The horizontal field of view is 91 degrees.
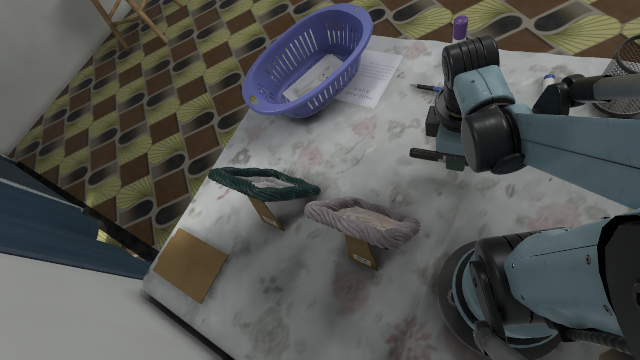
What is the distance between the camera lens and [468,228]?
0.521m

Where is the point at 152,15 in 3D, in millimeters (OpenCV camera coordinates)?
(-1091, -1071, 2058)

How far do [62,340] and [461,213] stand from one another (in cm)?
58.7

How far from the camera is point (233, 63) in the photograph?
1.580 metres

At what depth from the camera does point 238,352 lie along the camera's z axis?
549mm

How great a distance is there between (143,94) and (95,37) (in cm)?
78.3

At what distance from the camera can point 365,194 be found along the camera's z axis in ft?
1.978

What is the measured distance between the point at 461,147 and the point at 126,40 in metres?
2.313

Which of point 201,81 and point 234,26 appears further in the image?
point 234,26

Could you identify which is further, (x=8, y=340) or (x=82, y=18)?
(x=82, y=18)

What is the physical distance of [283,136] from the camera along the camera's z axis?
28.61 inches

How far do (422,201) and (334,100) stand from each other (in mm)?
313

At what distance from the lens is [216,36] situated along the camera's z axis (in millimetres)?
1728

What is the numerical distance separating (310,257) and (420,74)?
45.0 centimetres

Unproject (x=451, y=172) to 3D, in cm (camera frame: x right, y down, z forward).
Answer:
(23.7, -1.4, 56.9)

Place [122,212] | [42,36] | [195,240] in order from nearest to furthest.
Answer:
[195,240]
[122,212]
[42,36]

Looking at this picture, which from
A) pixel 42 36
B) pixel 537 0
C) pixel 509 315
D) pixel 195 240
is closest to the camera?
pixel 509 315

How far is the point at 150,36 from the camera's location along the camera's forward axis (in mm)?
1950

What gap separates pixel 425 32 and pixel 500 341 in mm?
1315

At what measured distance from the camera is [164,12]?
6.644ft

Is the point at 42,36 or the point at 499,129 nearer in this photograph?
the point at 499,129

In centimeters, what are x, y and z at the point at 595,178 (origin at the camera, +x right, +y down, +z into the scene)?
(15.6, -0.1, 17.9)

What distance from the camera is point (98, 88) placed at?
6.161ft
